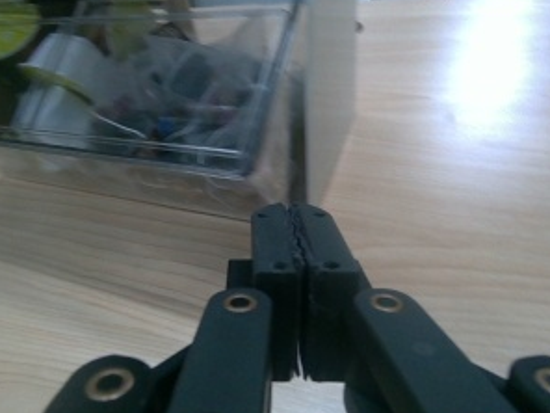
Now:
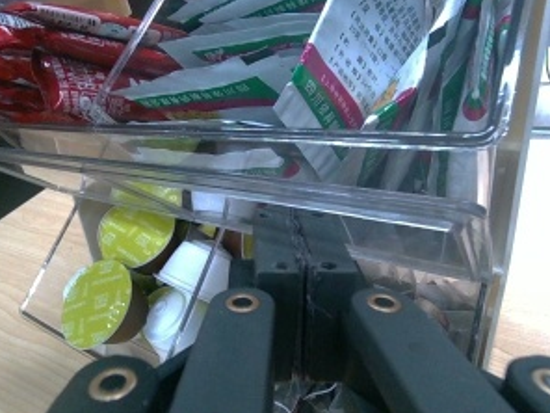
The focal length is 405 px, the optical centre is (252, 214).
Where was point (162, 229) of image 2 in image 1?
[27, 25]
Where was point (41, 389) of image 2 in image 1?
out of view
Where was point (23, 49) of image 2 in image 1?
out of view
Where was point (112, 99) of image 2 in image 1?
out of view
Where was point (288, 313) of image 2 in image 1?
on the gripper
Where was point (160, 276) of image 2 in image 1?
[26, 64]
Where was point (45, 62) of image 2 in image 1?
out of view
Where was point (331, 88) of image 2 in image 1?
out of view
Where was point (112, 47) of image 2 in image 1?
out of view
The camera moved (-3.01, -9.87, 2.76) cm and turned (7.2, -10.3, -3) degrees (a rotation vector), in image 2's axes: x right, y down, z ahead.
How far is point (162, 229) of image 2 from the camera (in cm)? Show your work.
Match in image 1: (27, 25)
Lens distortion: small
Corrected for the turn = (27, 25) rotated by (-7.2, 10.3, 3) degrees = (130, 87)
Parallax in y = 87 − 229 = -142 px
Pixels from centre = 87 − 214 = -127 px
Depth = (focal length × move down − pixels from centre × move ahead) / parallax = (405 × (-9.87) − (-127) × 2.76) / (-142) = (-3997.35 − (-350.52)) / (-142) = -3646.83 / (-142) = 25.7 cm
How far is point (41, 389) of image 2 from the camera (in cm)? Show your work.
Match in image 1: out of view, so can't triangulate
Depth by eye ≈ 30.8 cm
